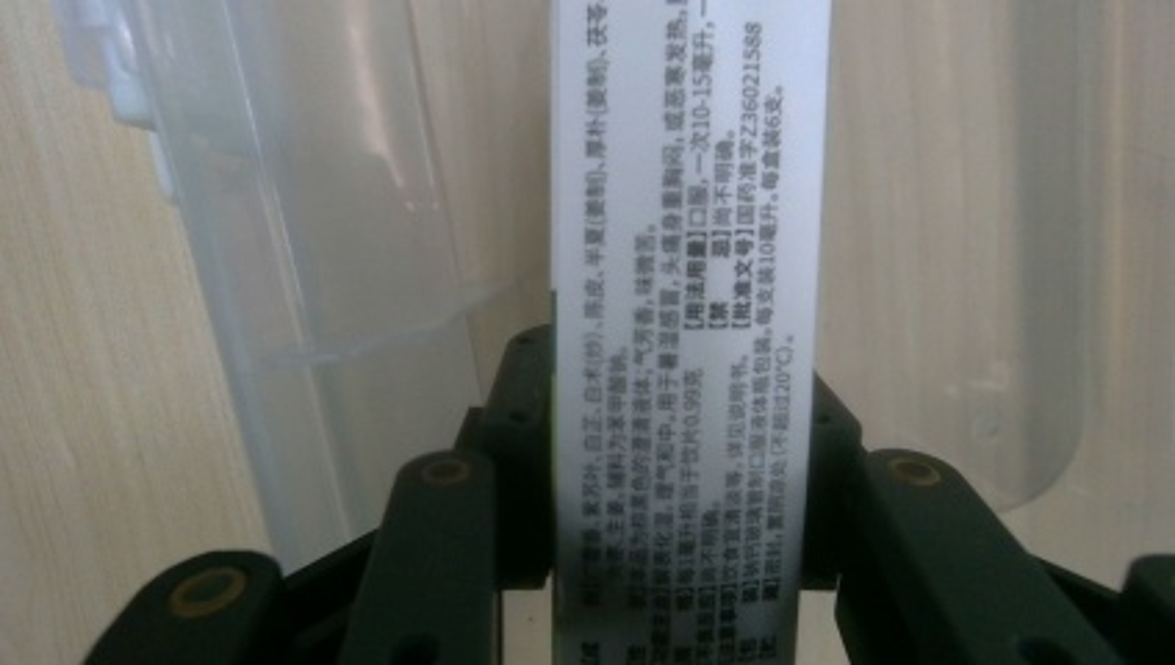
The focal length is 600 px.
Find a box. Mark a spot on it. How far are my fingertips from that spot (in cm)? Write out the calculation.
Where the fingertips would meet: at (634, 367), depth ~ 11.2 cm
Box: at (685, 278), depth ~ 6.5 cm
Ahead = object depth - fingertip depth = 6.5 - 11.2 = -4.7 cm
Right of the fingertips ~ 0.2 cm
Down from the fingertips ~ -1.2 cm
Distance = sqrt(ahead**2 + right**2 + down**2) = sqrt((-4.7)**2 + 0.2**2 + (-1.2)**2) = 4.9 cm
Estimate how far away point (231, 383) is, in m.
0.18
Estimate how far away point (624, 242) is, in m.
0.06
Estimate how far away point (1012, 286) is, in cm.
17.7
